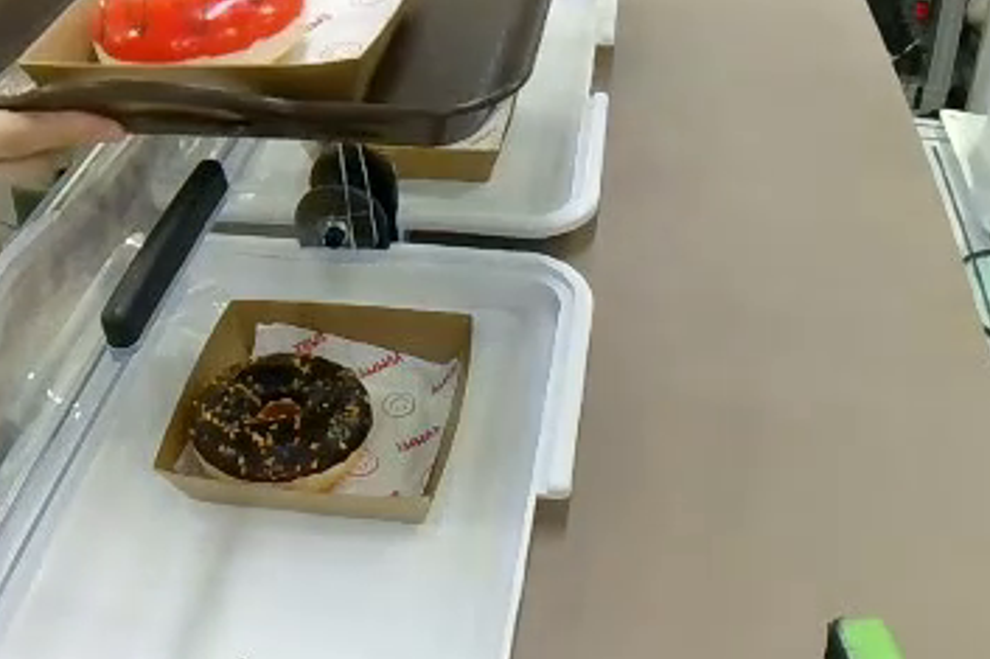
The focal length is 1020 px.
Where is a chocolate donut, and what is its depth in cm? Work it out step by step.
Pixel: (284, 419)
Endpoints: (197, 408), (369, 432)
Apparent size = √((369 − 197)² + (432 − 408)²) = 174 px
Physical size ≈ 9.1 cm
Depth = focal length × physical size ÷ apparent size = 1020 × 9.1 ÷ 174 = 53.3 cm
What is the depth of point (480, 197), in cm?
67.0
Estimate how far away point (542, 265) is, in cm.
59.5
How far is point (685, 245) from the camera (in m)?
0.648
